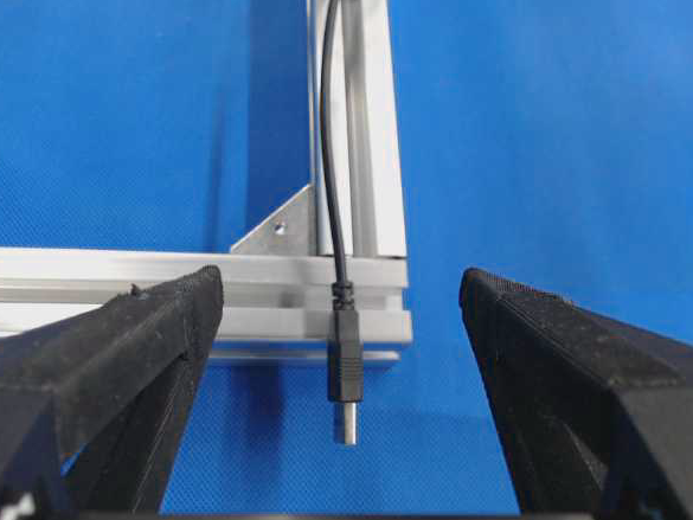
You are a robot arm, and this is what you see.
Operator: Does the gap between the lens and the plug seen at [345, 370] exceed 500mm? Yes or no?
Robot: no
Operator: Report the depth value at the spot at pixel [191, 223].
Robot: The range from the camera to the spot at pixel [191, 223] is 271mm.
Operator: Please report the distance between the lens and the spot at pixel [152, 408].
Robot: The spot at pixel [152, 408] is at a depth of 128mm.
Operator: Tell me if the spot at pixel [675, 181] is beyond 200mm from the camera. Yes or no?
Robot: yes
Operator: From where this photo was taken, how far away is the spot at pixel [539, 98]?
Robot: The spot at pixel [539, 98] has a depth from the camera of 332mm.
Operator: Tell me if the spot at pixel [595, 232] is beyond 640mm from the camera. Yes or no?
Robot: no
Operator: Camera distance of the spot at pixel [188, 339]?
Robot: From where the picture was taken, the spot at pixel [188, 339] is about 135mm away.
